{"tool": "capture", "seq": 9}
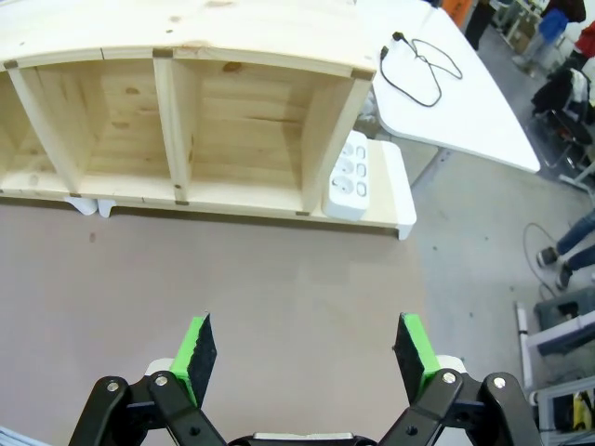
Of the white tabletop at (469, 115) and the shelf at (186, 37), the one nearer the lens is the shelf.
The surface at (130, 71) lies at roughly 47 cm from the camera.
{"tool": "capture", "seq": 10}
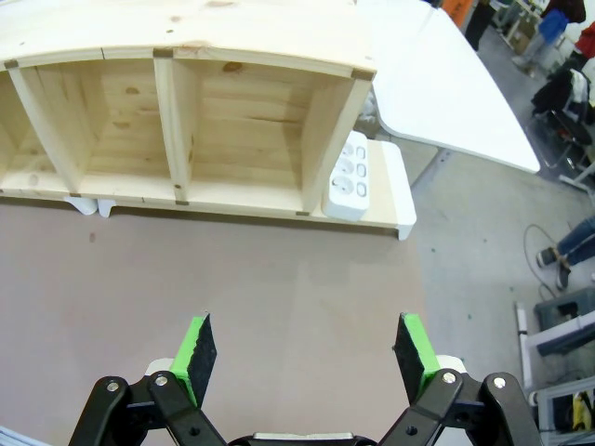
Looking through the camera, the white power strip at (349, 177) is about 55 cm away.
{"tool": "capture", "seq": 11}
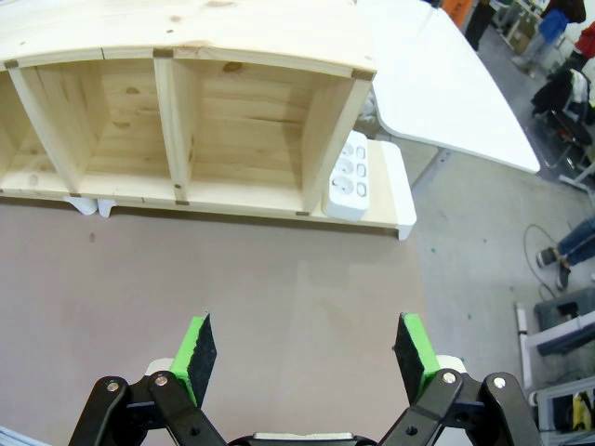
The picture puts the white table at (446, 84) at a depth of 99 cm.
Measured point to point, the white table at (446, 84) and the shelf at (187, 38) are 99 cm apart.
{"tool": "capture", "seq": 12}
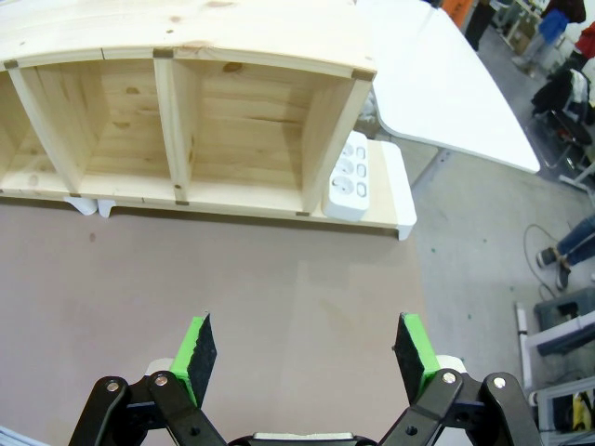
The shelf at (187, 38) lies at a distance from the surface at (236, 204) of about 28 cm.
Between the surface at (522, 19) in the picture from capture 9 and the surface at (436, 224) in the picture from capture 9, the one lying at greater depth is the surface at (522, 19) in the picture from capture 9.
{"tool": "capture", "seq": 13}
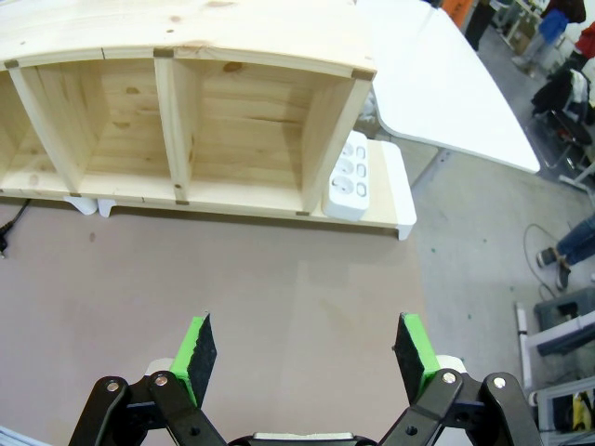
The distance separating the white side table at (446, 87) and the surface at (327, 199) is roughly 76 cm.
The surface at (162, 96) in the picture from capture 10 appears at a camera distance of 32 cm.
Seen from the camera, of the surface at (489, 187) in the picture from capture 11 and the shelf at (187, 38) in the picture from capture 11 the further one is the surface at (489, 187) in the picture from capture 11.
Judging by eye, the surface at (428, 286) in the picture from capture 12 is 166 cm from the camera.
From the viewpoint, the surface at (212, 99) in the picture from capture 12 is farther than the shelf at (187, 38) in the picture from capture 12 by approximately 27 cm.
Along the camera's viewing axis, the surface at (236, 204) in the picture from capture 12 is 51 cm out.
